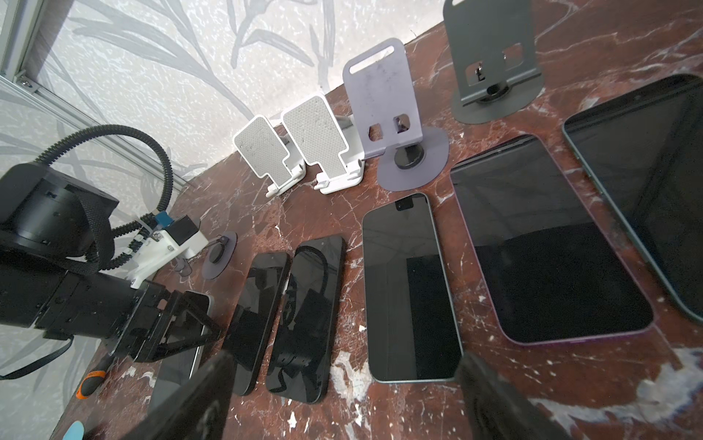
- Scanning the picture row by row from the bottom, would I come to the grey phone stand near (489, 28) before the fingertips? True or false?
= False
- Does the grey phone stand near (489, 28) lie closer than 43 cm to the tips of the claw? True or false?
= True
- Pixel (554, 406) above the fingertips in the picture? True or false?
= False
